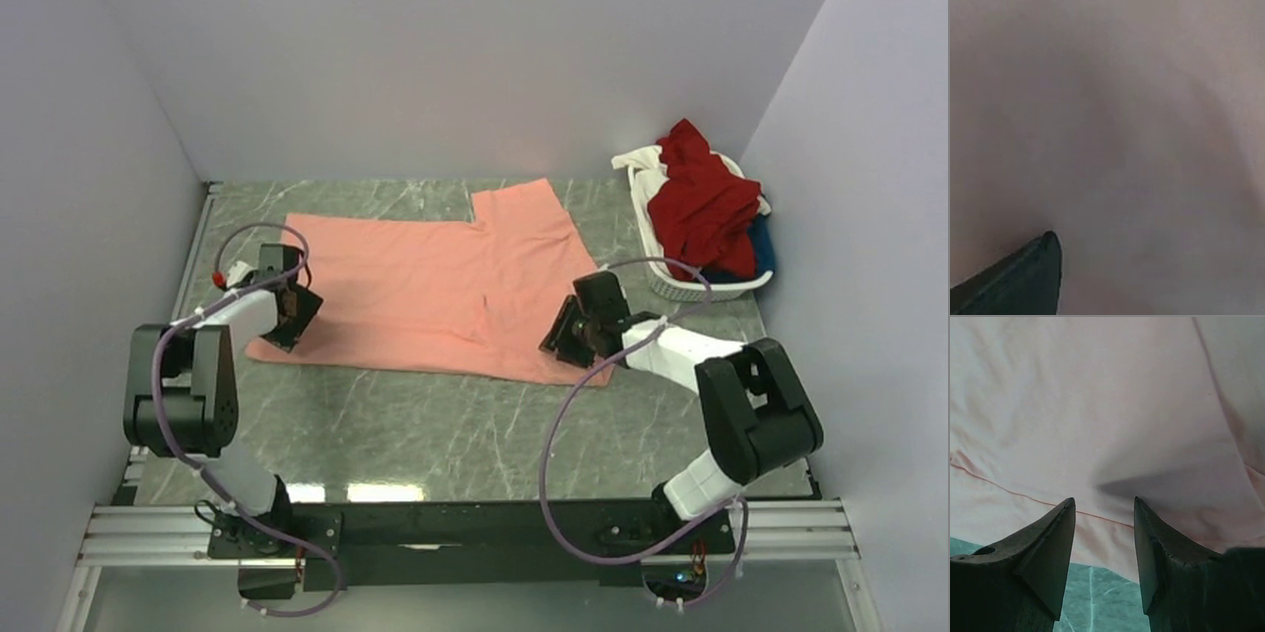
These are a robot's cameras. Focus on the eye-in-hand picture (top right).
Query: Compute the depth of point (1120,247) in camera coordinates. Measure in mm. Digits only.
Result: 163
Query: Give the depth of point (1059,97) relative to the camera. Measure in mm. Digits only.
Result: 147
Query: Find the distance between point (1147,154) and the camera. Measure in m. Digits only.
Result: 0.155
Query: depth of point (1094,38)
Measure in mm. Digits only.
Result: 144
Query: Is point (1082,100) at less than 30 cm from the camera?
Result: yes
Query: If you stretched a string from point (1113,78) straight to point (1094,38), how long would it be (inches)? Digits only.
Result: 0.4
